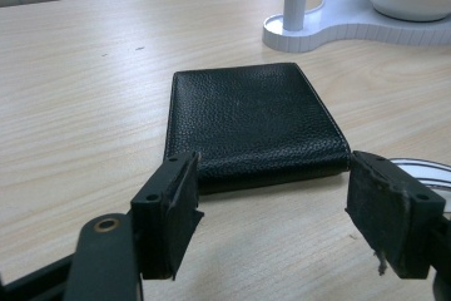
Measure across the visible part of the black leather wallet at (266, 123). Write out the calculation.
Physical span ~ 9.6 cm
Edge pixels: (166, 136), (329, 115)
Span in the image = sqrt((329 - 166)**2 + (136 - 115)**2) = 164 px
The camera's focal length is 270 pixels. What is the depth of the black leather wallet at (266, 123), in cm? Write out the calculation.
Distance = focal length * physical span / span in the image = 270 * 9.6 / 164 = 15.8 cm
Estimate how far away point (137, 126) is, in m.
0.178
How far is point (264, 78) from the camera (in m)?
0.196
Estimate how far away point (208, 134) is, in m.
0.150
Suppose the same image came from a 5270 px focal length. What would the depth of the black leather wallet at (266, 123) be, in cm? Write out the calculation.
Distance = focal length * physical span / span in the image = 5270 * 9.6 / 164 = 308.5 cm
